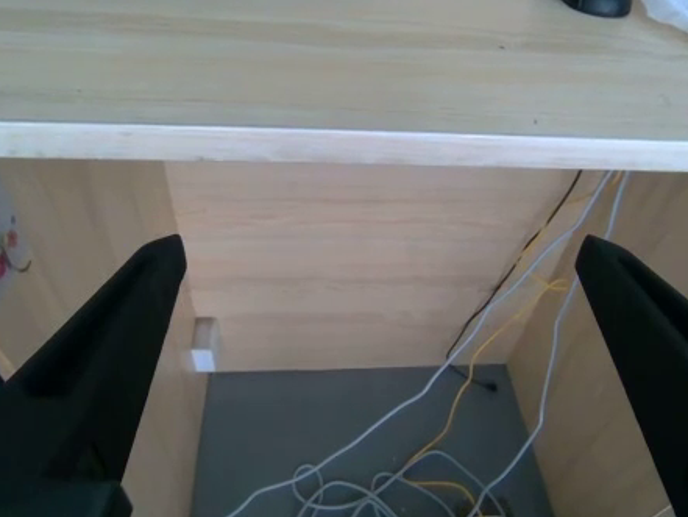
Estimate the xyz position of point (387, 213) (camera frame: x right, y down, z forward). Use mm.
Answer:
(74, -76, 898)

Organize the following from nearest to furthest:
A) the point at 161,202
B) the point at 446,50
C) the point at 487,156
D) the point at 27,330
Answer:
the point at 487,156 → the point at 446,50 → the point at 27,330 → the point at 161,202

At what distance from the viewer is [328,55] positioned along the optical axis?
30.4 centimetres

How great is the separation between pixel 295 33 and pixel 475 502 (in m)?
1.013

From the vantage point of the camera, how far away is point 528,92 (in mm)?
289

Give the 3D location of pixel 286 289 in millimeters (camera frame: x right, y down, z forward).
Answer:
(-117, 65, 1010)

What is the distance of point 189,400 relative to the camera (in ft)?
3.222

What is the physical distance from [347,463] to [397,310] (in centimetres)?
34.0

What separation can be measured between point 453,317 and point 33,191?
871mm

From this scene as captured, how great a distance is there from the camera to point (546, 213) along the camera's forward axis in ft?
2.990

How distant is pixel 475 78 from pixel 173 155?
0.569ft

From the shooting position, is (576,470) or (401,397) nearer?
(576,470)

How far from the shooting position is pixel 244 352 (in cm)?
114.1

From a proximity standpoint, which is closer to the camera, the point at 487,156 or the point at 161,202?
the point at 487,156

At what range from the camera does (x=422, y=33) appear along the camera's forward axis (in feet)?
1.100

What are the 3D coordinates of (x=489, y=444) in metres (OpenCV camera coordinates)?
(0.319, 0.414, 1.117)

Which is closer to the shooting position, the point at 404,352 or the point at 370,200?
the point at 370,200

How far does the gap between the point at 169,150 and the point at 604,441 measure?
917 mm

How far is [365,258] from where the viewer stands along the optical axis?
970 mm

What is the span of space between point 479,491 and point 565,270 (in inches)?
19.32

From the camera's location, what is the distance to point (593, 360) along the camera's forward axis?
0.908m

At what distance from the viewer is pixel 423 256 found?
38.48 inches

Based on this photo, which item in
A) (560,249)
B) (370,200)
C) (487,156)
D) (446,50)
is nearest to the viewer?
(487,156)
